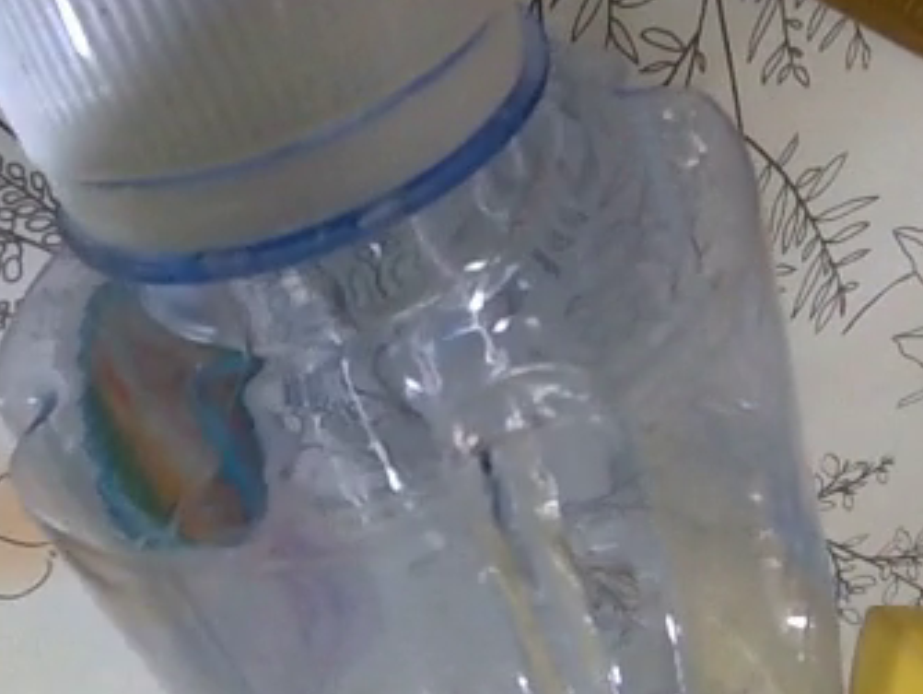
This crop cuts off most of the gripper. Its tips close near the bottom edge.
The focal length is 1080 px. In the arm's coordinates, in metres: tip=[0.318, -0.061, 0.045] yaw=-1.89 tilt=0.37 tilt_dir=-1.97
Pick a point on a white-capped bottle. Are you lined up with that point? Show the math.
White-capped bottle: pixel (435, 441)
Going straight down, the gripper lands at: (367, 589)
Offset right in the image ≈ 0.006 m
Offset up in the image ≈ 0.016 m
Image right, in the arm's axes = (cos(yaw), sin(yaw)) = (cos(-1.89), sin(-1.89)) = (-0.314, -0.949)
Image up, in the arm's axes = (-sin(yaw), cos(yaw)) = (0.949, -0.314)
Move = offset right · image right + offset up · image up = 0.006 · (-0.314, -0.949) + 0.016 · (0.949, -0.314) = (0.013, -0.011) m
Target = tip + move = (0.318, -0.061) + (0.013, -0.011) = (0.331, -0.072) m
Length of the move = √(0.013² + (-0.011)²) = 0.017 m
Lined up (within 0.02 m)? 0.017 < 0.02, so yes
